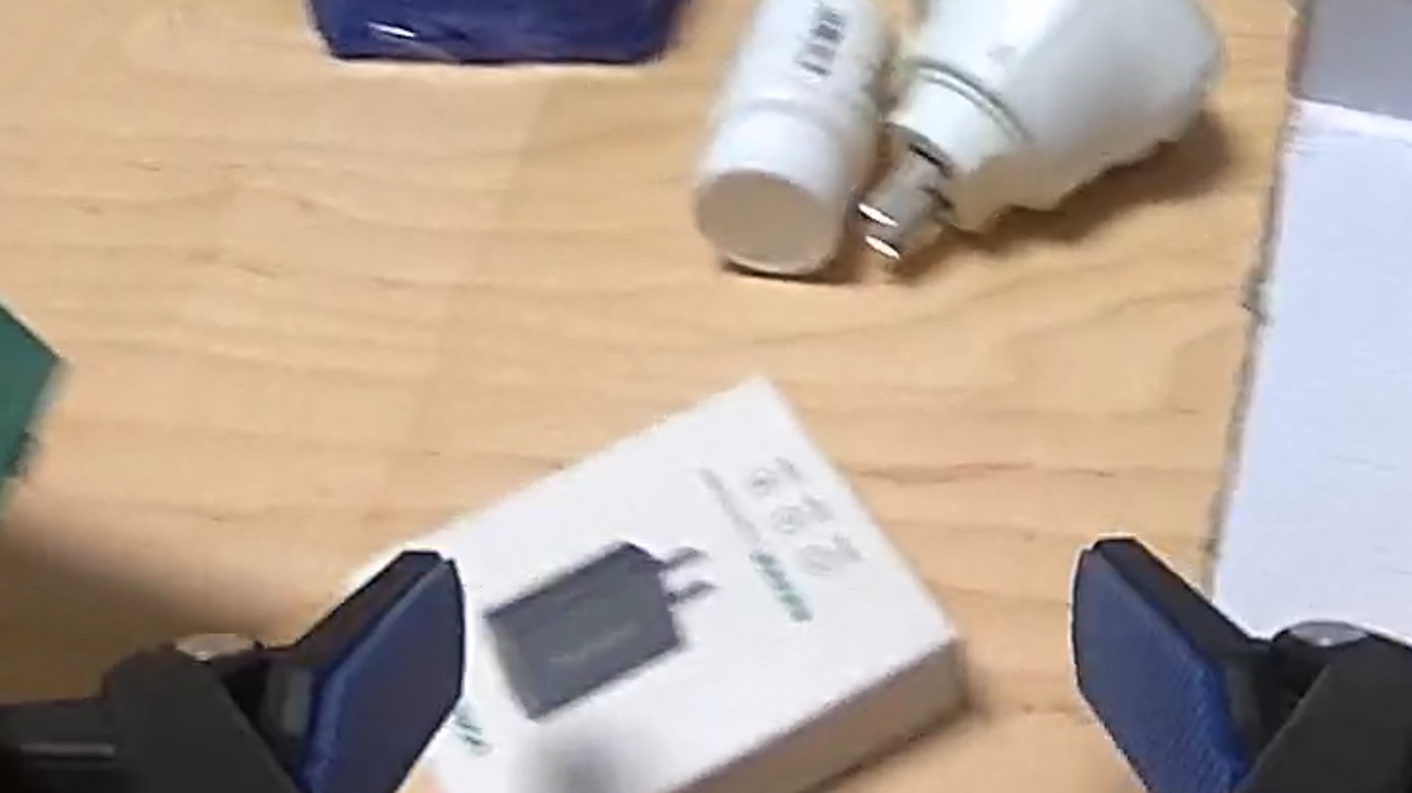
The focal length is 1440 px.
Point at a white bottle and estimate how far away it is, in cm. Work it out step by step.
Position in the image: (788, 129)
Endpoints: (713, 103), (876, 150)
Size in pixels = √((876 − 713)² + (150 − 103)²) = 170 px
Physical size ≈ 3.1 cm
Distance = focal length × physical size / size in pixels = 1440 × 3.1 / 170 = 26.3 cm
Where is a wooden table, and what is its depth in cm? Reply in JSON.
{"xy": [298, 206], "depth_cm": 29.5}
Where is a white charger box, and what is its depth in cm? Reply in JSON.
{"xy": [700, 648], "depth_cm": 19.1}
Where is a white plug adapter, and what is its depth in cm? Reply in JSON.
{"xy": [1047, 52], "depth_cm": 24.8}
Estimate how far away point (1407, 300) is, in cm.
24.5
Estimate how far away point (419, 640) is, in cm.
11.5
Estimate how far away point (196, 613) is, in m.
0.226
